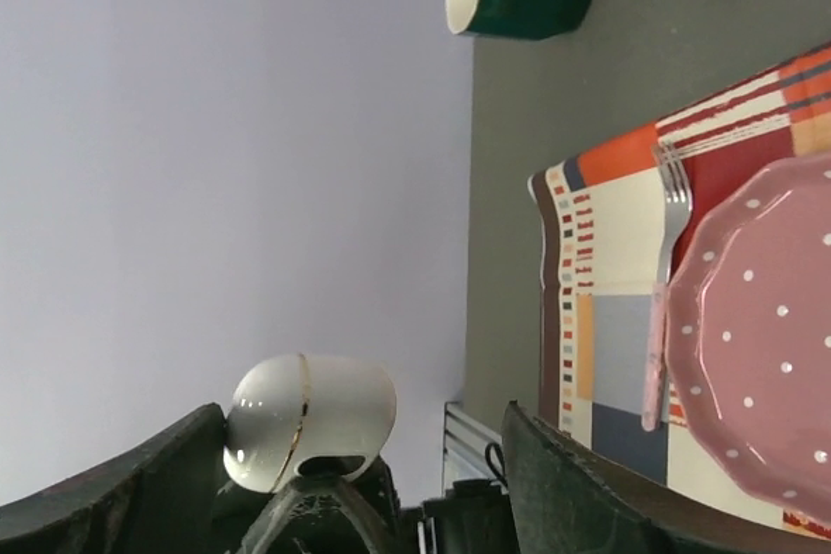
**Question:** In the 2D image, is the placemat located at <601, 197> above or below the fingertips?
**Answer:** above

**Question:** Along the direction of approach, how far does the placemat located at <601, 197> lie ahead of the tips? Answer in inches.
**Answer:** 12.7

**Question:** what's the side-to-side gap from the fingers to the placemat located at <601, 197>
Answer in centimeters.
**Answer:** 19.6 to the right

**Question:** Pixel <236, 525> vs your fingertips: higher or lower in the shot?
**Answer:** lower

